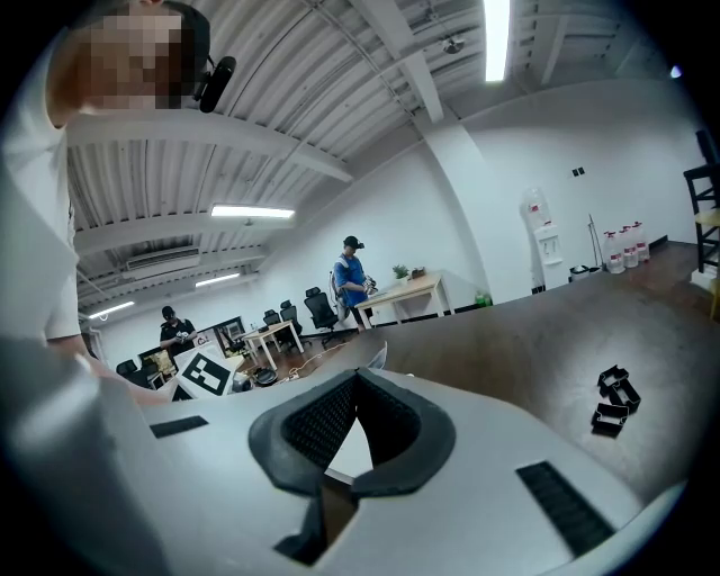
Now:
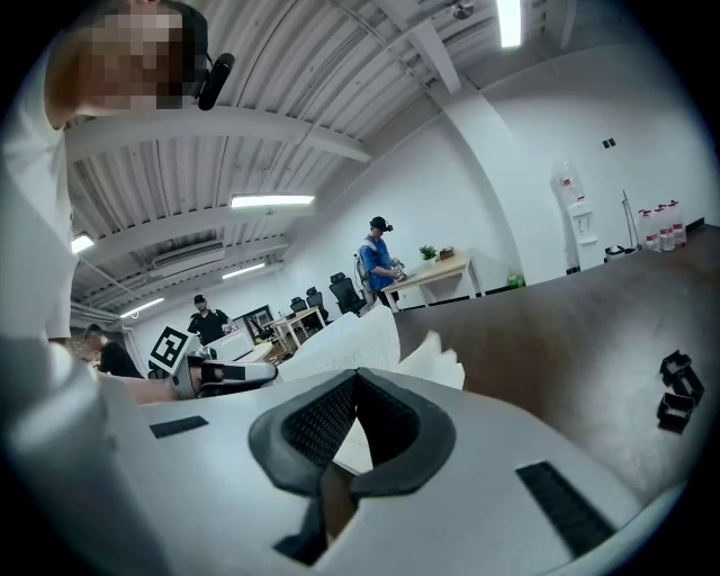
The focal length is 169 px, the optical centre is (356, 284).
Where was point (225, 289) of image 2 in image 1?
[197, 298]
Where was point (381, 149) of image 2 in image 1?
[363, 170]
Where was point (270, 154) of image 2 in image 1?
[255, 166]
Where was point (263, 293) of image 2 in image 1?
[236, 303]
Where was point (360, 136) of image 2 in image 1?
[344, 156]
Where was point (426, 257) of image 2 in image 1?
[399, 276]
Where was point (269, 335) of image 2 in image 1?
[240, 348]
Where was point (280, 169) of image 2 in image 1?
[263, 182]
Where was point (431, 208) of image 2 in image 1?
[405, 230]
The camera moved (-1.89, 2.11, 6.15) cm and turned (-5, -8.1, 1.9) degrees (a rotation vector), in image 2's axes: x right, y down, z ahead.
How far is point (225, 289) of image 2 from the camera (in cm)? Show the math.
Match in image 1: (197, 298)
Lens distortion: too large to triangulate
Depth by eye ≈ 456.6 cm
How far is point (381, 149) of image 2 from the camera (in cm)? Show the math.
Match in image 1: (363, 170)
Lens distortion: too large to triangulate
Depth by eye ≈ 229.5 cm
